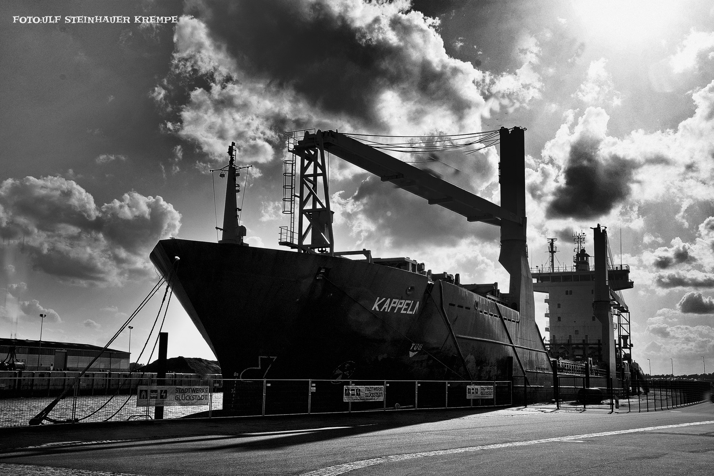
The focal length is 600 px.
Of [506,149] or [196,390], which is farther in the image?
[506,149]

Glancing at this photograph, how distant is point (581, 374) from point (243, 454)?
110ft

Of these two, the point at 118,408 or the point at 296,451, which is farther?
the point at 118,408

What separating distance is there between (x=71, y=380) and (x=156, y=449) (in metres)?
21.1

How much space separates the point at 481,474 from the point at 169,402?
893 centimetres

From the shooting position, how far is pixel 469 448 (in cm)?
915

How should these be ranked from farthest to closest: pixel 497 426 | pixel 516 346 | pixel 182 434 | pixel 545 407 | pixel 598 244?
1. pixel 598 244
2. pixel 516 346
3. pixel 545 407
4. pixel 497 426
5. pixel 182 434

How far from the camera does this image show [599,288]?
41.9m

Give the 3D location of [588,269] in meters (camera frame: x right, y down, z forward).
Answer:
(18.55, 2.56, 48.25)

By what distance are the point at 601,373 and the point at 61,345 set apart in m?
48.8

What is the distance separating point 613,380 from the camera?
43188 millimetres

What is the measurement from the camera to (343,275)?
17.1 m

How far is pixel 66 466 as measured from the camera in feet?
22.9

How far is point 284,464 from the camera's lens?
7367mm

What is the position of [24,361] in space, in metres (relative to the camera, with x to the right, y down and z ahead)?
(-26.25, 9.71, 47.41)

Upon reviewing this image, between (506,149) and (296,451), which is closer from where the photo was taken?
(296,451)

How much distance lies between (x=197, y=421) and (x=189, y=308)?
14.6 feet

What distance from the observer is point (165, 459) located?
303 inches

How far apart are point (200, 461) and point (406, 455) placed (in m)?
2.70

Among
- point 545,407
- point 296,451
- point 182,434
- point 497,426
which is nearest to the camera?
point 296,451

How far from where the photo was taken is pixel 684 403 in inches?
1300

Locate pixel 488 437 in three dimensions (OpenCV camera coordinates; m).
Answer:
(2.35, 3.57, 10.73)

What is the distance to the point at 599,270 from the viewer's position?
41875 millimetres
